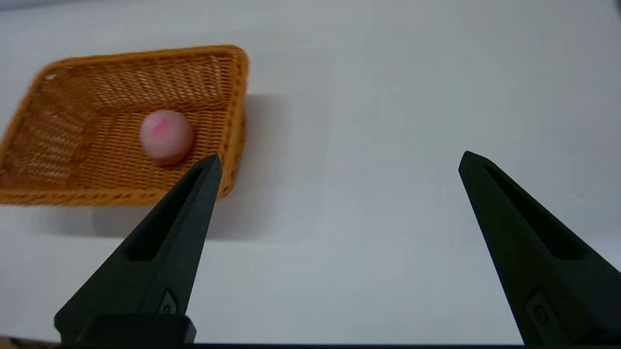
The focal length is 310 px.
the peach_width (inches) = 2.5
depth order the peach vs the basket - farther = basket
